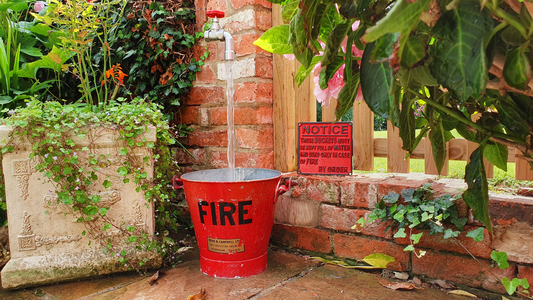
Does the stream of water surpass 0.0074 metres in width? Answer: Yes
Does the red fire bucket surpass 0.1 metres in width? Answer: Yes
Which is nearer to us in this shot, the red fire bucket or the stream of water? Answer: red fire bucket
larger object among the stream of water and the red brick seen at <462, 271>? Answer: stream of water
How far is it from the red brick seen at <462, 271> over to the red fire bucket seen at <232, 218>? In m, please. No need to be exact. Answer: 0.6
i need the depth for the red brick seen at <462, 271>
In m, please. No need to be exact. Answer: 1.1
